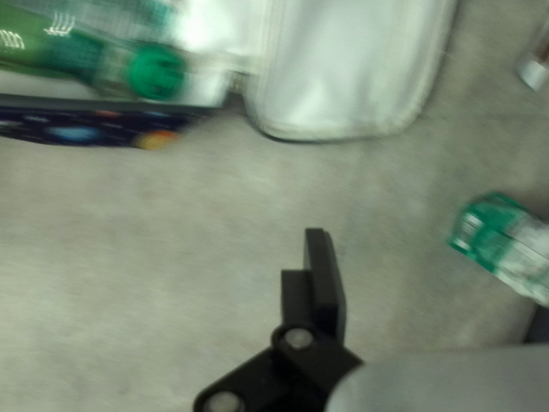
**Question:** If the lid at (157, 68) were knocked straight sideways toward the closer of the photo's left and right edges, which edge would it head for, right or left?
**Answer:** Left.

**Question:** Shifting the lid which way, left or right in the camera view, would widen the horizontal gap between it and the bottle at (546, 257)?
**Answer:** Left.

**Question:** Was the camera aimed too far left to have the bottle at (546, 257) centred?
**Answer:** Yes.

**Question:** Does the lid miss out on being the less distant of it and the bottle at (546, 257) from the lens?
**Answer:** No.

